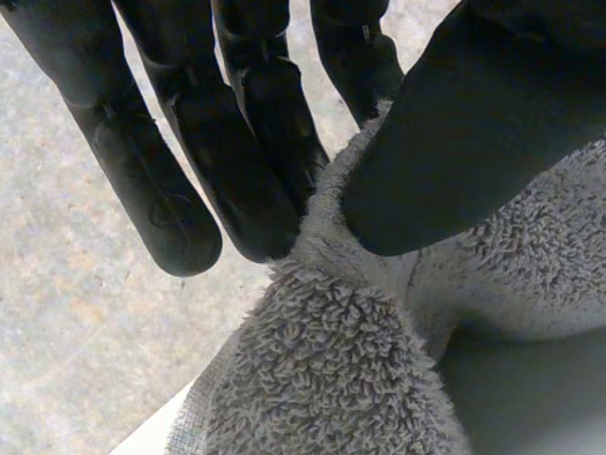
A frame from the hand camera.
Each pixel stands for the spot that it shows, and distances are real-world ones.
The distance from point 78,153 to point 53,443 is 0.339 meters.
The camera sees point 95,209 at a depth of 0.624 meters.
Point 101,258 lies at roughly 0.627 meters from the camera.
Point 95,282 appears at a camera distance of 0.626 meters.
